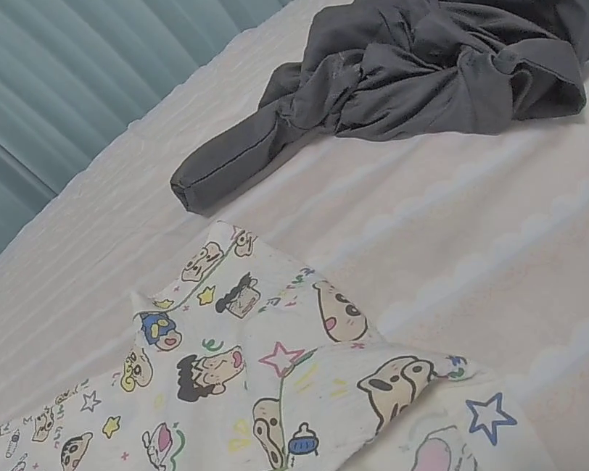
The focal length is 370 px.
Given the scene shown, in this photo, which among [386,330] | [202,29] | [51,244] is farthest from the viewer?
[202,29]

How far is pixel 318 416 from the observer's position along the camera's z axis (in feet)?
0.623

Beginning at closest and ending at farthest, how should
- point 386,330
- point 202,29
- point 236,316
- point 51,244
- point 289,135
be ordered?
point 386,330 → point 236,316 → point 289,135 → point 51,244 → point 202,29

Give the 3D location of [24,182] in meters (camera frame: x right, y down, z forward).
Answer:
(-1.035, -0.285, 1.285)

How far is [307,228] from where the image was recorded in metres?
0.349

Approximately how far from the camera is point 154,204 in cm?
58.0

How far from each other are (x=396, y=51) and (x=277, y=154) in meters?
0.168

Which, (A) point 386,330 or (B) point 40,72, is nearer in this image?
(A) point 386,330

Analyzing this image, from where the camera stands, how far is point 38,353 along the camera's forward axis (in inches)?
17.38

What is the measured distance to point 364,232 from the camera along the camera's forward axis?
31.5 centimetres

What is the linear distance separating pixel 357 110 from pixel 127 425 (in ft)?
1.219

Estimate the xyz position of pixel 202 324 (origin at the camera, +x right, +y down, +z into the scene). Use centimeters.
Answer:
(-7.6, 7.6, 31.5)

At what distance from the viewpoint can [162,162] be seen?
71.0cm

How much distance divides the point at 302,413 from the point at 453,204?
193mm

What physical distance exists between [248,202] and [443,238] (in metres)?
0.218

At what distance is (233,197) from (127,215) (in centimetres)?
26.2

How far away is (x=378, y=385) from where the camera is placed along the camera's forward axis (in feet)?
0.617

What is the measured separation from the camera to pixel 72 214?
0.857 meters

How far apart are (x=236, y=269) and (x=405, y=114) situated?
21.9 centimetres

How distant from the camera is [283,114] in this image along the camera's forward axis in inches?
16.38

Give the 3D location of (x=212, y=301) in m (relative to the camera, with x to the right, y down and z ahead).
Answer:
(-0.071, 0.058, 0.336)

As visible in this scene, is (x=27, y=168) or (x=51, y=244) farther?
(x=27, y=168)

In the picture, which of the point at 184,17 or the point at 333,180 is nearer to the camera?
the point at 333,180
